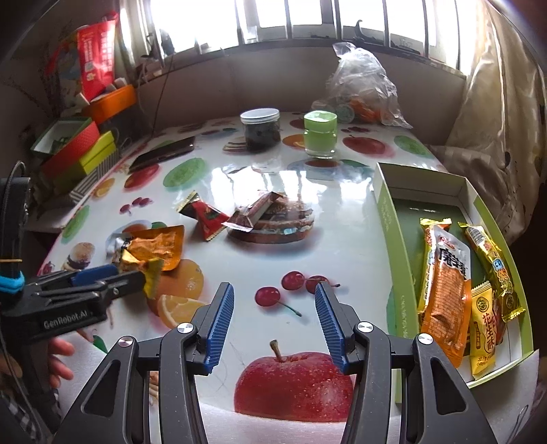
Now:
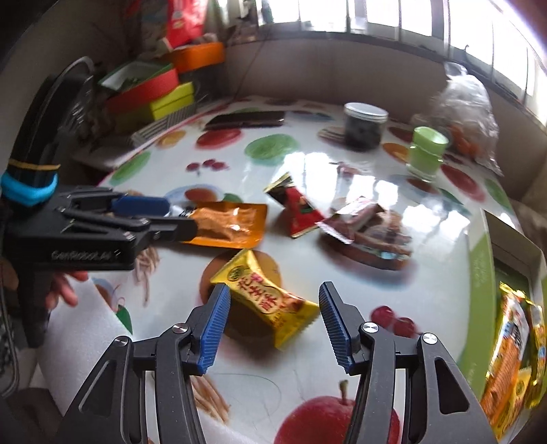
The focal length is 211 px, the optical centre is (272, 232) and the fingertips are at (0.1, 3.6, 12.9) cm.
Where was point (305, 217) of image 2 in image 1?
[213, 221]
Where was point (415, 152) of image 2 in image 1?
[308, 136]
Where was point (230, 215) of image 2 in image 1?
[156, 241]
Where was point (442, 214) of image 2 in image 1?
[345, 181]
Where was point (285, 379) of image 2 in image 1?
[225, 352]
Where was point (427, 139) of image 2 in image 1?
[316, 121]
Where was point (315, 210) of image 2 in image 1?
[221, 213]
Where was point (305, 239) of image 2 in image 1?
[217, 239]
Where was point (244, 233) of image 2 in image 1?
[168, 256]
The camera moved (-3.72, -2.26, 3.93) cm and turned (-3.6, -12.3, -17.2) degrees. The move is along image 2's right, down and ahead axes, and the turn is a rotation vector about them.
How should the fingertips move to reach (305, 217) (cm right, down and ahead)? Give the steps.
In image 1: (213, 221)
Lens distortion: small
Corrected for the turn = (213, 221) rotated by (3.6, 12.3, 17.2) degrees = (266, 198)
Shift in x = 266 − 305 = -39 px
Pixels from centre = 266 − 272 = -6 px
Depth = (focal length × move right − pixels from centre × move ahead) / shift = (211 × (-3.72) − (-6) × 3.93) / (-39) = (-784.92 − (-23.58)) / (-39) = -761.34 / (-39) = 19.5 cm
Right of the camera = (x − centre x) × depth / focal length = (305 − 272) × 19.5 / 211 = 3.0 cm
Down from the camera = (y − centre y) × depth / focal length = (217 − 232) × 19.5 / 211 = -1.4 cm
From the fingertips = (right, down, depth) − fingertips = (3.0, -1.4, 19.5) − (0.1, 3.6, 12.9) = (2.9, -5.0, 6.6) cm
Between the fingers? no
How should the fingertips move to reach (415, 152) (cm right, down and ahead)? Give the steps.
In image 1: (308, 136)
Lens distortion: too large to triangulate
Estimated depth ≈ 22.9 cm
Right of the camera ≈ 19.9 cm
Down from the camera ≈ -11.2 cm
From the fingertips = (right, down, depth) − fingertips = (19.9, -11.2, 22.9) − (0.1, 3.6, 12.9) = (19.8, -14.8, 10.0) cm
Between the fingers? no
